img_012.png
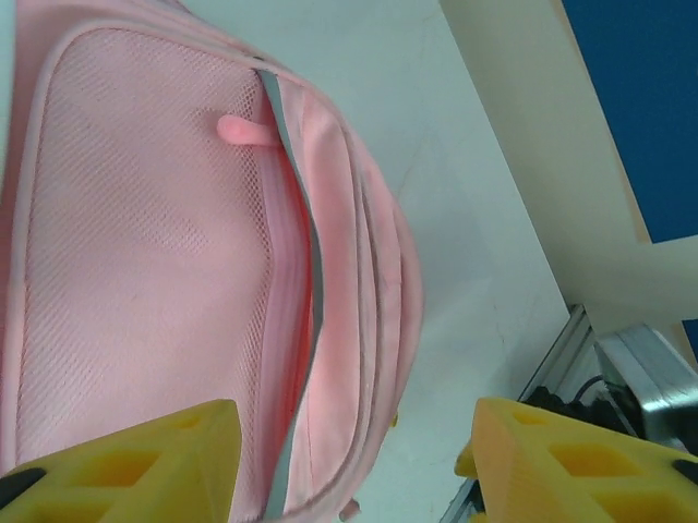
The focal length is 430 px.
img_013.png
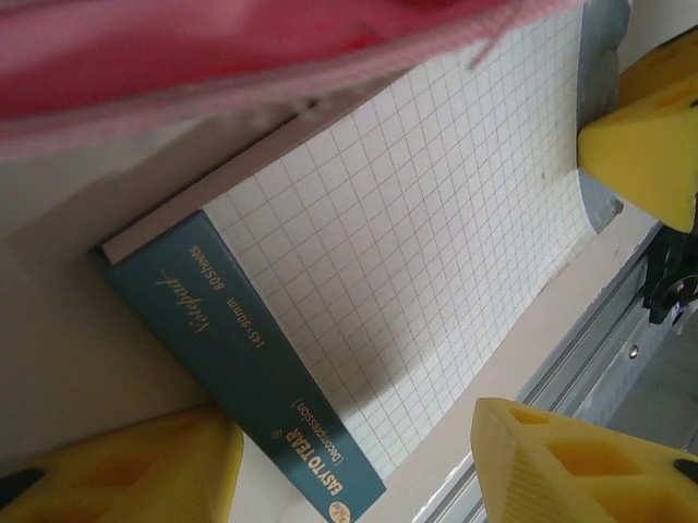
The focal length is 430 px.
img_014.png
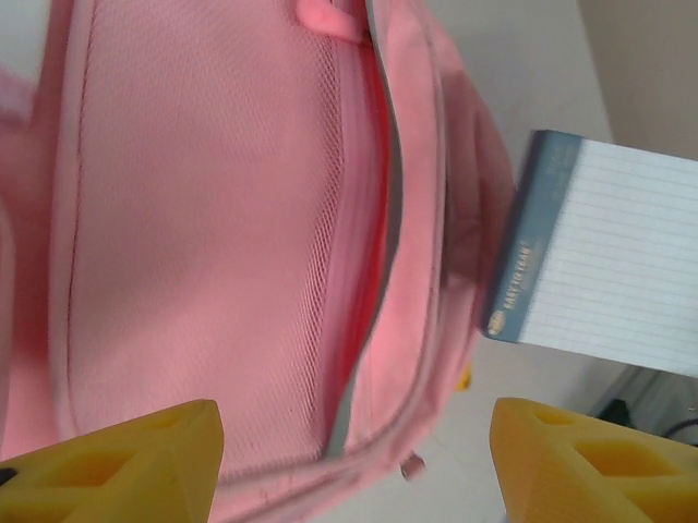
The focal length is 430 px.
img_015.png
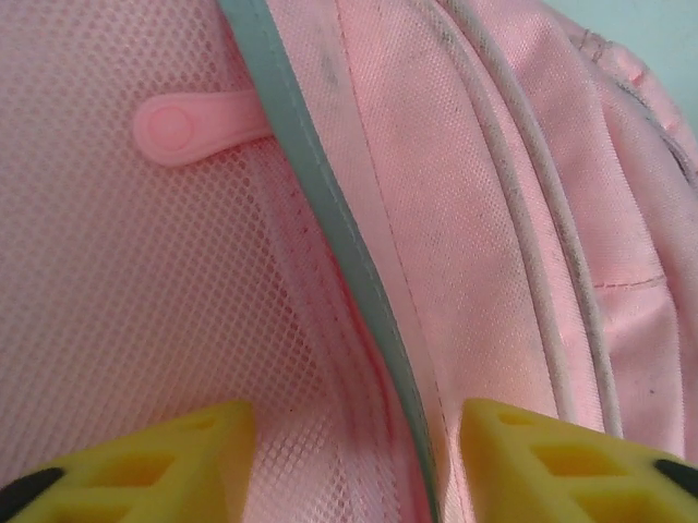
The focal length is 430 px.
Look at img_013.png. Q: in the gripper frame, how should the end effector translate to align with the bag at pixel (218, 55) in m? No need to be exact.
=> left by 0.02, up by 0.07
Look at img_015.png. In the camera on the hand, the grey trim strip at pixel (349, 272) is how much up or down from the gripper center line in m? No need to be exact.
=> up by 0.04
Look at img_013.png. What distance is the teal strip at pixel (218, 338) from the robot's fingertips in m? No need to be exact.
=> 0.04
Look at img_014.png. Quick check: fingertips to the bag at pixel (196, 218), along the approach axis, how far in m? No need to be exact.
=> 0.07
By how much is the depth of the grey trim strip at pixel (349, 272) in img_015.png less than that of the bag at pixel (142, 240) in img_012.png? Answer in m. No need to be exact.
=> 0.10
